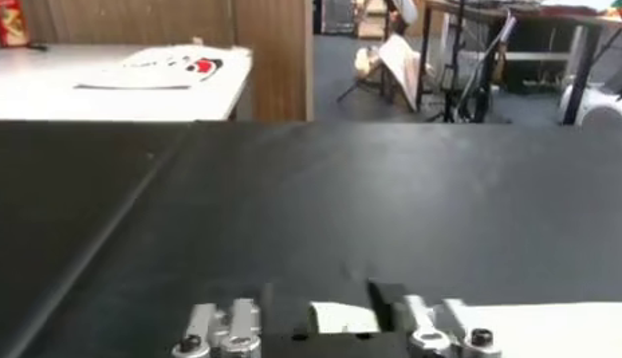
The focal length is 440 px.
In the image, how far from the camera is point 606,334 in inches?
9.63

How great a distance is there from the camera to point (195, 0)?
125.7cm

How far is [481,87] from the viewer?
2.177m

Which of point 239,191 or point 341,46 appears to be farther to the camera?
point 341,46

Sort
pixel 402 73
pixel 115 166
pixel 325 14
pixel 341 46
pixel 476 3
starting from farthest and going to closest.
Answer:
pixel 325 14 > pixel 341 46 > pixel 402 73 > pixel 476 3 > pixel 115 166

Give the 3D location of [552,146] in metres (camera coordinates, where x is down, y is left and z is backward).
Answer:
(-0.036, -0.273, -0.498)

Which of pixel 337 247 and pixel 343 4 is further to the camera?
pixel 343 4

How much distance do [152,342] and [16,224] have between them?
0.616 ft

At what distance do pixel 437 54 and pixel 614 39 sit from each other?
3.905 ft

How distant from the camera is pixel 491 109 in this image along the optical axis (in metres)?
3.179

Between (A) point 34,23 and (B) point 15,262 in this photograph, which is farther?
(A) point 34,23

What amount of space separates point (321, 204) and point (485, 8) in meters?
2.209

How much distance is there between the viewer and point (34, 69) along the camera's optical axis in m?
0.839

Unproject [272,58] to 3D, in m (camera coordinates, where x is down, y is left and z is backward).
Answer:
(-0.295, 0.094, -1.084)

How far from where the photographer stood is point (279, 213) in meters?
0.365

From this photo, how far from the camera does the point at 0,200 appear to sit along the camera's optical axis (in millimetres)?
378

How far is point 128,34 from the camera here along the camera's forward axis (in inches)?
48.74

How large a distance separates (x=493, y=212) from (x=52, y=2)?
4.110 feet

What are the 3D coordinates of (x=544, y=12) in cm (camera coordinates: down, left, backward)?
(-67.0, -94.5, -179.2)

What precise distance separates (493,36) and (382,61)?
106.0 centimetres

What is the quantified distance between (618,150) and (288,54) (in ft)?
2.284

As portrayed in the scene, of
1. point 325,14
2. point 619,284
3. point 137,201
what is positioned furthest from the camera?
point 325,14

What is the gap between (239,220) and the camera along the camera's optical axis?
354 millimetres
